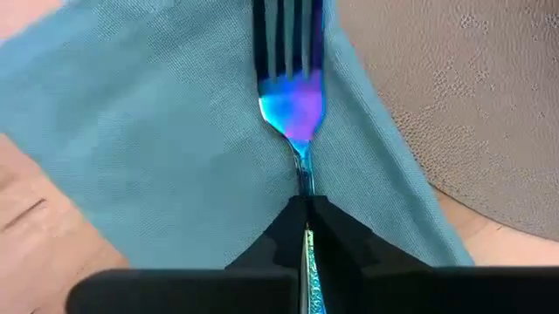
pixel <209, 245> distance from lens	122 mm
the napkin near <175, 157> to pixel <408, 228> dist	103 mm
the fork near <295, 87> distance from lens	107 mm
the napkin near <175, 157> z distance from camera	114 mm
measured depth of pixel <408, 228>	123 mm
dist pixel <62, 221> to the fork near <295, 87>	112 mm
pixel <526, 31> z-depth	110 mm
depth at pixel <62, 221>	118 mm
